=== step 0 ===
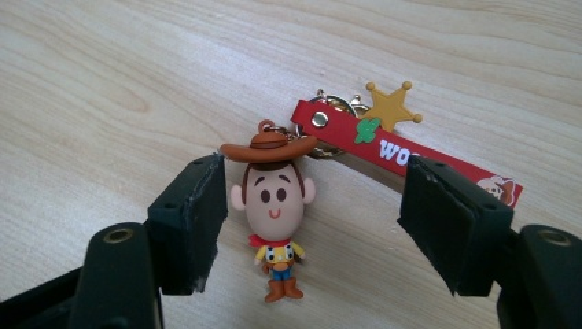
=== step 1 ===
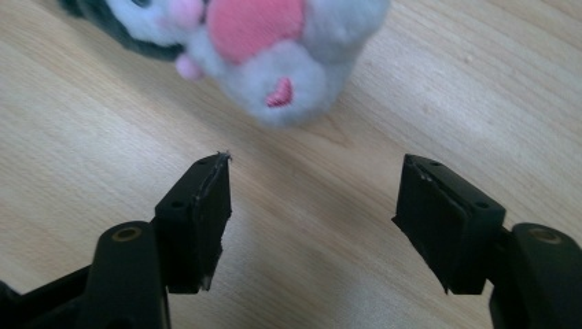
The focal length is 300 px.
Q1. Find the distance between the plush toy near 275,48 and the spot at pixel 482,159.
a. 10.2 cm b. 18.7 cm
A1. a

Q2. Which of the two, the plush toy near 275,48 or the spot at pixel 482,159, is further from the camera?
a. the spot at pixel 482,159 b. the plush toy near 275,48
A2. a

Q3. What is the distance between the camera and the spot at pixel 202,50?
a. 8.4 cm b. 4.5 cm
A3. a

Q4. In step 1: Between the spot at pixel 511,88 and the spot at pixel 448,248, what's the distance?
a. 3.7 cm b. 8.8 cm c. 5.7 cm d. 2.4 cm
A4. b

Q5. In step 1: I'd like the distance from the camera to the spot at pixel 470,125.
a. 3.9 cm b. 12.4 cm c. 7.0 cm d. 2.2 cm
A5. b

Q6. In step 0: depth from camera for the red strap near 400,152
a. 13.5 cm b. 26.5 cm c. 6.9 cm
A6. a

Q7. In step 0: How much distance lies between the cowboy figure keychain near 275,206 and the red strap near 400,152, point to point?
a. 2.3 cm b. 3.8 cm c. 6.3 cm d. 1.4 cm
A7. c

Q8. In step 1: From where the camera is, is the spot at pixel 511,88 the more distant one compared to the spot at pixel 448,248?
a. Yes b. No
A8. a

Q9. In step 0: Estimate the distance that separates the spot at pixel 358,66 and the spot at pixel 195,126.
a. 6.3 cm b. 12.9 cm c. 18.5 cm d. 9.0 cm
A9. d

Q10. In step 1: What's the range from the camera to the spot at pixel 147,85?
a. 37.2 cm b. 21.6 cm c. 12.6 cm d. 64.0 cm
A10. c

